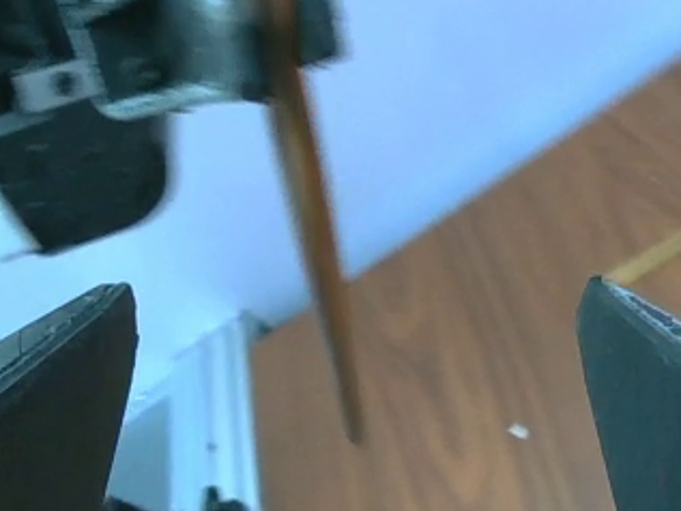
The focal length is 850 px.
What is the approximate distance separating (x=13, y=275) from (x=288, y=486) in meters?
0.304

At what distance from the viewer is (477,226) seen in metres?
0.688

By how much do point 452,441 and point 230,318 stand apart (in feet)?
0.992

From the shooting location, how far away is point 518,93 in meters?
0.691

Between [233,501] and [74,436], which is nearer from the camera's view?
[74,436]

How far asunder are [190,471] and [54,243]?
1.535 feet

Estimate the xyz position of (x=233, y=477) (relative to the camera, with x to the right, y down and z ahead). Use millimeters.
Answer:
(-87, 180, 703)

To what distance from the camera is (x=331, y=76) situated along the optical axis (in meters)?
0.657

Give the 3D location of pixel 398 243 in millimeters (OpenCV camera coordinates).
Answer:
(53, -12, 778)

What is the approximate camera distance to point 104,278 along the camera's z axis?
76.2 centimetres

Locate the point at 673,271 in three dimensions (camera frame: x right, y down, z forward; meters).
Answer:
(0.217, 0.010, 0.545)

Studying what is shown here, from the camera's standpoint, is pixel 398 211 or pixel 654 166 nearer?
pixel 654 166

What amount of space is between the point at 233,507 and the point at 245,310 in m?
0.201

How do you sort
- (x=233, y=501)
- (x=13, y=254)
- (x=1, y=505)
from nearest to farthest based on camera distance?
(x=1, y=505) → (x=13, y=254) → (x=233, y=501)

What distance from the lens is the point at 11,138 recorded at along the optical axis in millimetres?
281

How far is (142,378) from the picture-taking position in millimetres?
852

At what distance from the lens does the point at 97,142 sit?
287mm

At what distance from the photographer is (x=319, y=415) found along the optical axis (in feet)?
2.251

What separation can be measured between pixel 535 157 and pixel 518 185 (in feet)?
0.096

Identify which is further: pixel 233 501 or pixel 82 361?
pixel 233 501

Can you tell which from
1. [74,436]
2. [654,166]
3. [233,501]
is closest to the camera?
[74,436]

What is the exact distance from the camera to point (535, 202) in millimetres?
661

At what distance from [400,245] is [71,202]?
46.2 centimetres
